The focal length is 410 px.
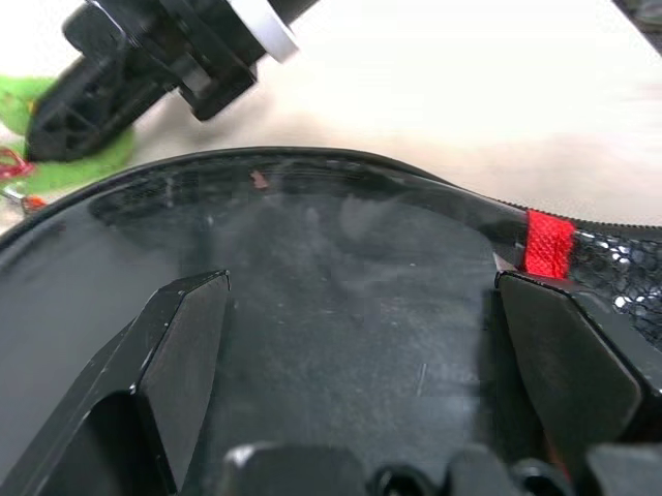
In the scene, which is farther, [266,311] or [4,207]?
[4,207]

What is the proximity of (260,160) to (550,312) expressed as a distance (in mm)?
93

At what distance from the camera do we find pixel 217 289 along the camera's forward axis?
92 millimetres

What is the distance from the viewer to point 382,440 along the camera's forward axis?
0.085 meters

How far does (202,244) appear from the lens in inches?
4.66

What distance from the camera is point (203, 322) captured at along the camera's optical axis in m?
0.081

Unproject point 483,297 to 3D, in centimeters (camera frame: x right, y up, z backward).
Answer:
(3.9, -1.2, -10.4)

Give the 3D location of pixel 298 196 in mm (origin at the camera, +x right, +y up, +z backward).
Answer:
(-10, 16, -125)

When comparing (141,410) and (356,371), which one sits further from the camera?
(356,371)

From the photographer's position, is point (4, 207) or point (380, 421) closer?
point (380, 421)

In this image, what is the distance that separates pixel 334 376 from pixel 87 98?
0.130 m

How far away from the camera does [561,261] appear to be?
0.350 ft

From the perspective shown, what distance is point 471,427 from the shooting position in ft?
0.283

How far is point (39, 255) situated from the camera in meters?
0.110

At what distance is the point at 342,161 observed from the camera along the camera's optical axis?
5.08 inches

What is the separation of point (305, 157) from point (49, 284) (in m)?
0.082

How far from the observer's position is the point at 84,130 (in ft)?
0.499

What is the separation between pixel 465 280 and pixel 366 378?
37mm

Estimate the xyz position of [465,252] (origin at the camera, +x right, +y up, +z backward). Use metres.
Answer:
(0.037, -0.001, -0.112)

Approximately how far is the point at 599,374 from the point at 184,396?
0.226 ft

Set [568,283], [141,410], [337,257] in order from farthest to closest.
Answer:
[337,257], [568,283], [141,410]

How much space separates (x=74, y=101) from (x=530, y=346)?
162 mm

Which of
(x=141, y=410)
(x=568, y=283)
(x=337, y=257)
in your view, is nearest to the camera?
(x=141, y=410)
